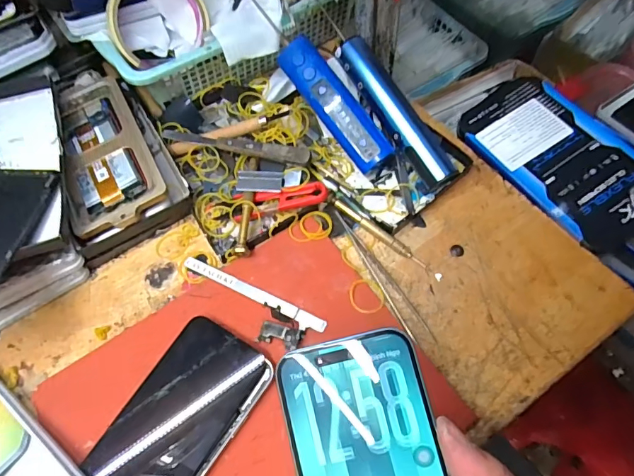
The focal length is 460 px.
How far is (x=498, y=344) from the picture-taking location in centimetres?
33.9

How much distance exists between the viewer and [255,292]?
361mm

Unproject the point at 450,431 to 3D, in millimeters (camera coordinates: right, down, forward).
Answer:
(61, 89, 210)

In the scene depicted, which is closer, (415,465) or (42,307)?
(415,465)

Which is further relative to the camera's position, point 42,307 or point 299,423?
point 42,307

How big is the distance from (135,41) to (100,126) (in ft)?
0.296

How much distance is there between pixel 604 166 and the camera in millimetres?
387

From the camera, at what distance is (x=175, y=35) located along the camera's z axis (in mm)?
446

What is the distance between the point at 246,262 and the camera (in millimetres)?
380

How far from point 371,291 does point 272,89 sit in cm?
22.6

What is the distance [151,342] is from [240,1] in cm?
32.9

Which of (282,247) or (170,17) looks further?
(170,17)

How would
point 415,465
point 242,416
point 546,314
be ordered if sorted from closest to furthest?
point 415,465 → point 242,416 → point 546,314

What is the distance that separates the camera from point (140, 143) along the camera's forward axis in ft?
1.273

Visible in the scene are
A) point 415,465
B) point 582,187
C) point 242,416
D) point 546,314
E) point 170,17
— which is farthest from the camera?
point 170,17

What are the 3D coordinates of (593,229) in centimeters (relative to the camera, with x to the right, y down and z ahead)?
(22.7, -0.7, 37.4)

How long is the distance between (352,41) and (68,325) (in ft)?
1.113

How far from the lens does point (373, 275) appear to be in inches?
14.53

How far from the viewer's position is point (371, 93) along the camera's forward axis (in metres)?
0.399

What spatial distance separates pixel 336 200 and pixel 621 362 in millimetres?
363

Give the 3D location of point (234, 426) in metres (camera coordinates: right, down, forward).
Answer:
(-0.056, 0.129, 0.312)

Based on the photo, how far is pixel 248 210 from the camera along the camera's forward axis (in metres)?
0.383

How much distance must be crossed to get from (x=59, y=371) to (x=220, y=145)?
0.221 meters
